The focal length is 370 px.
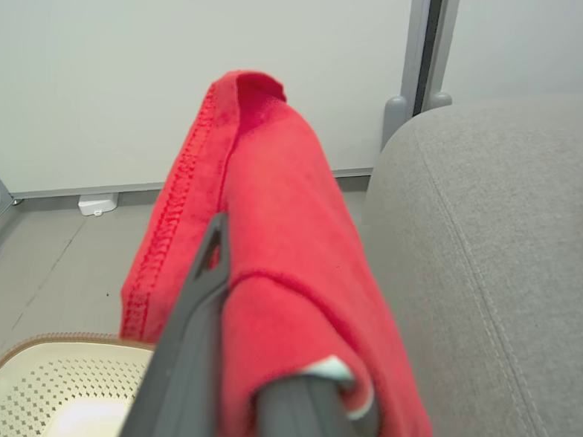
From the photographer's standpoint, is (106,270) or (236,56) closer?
(236,56)

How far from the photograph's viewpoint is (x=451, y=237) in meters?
0.310

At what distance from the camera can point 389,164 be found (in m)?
0.455

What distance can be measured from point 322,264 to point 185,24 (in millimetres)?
663

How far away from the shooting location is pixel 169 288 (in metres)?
0.086

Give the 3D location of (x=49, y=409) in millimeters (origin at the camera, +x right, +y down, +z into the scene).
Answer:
(-352, 281, 486)

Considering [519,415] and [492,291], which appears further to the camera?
[492,291]

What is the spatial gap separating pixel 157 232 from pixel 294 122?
5.5cm

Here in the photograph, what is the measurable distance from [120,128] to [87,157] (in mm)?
123

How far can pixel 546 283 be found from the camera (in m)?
0.249

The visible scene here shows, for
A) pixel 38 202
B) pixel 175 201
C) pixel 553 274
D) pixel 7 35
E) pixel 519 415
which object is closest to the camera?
pixel 175 201

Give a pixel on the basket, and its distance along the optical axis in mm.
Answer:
(42, 415), 477 mm

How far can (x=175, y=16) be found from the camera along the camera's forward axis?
0.593m

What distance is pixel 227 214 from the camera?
3.44 inches

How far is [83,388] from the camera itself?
0.498 metres

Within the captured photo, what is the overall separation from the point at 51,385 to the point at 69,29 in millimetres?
600

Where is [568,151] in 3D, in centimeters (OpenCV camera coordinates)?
(23.7, -5.8, 33.8)

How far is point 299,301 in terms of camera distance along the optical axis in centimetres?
6.3
